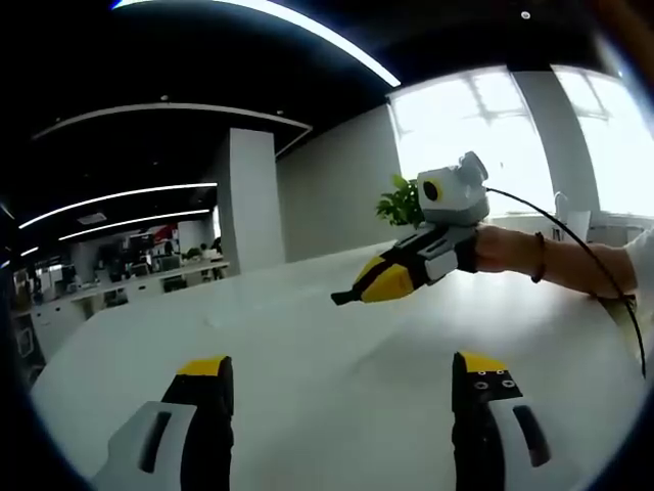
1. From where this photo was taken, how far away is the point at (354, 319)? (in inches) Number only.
11.4
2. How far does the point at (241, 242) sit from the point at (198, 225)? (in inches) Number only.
131.8
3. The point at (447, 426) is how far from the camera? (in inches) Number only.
3.5
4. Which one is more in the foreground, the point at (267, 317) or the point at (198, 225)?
point at (267, 317)
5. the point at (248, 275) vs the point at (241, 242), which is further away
point at (241, 242)
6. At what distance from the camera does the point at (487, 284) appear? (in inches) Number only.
12.9
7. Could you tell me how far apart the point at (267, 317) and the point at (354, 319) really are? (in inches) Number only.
5.7
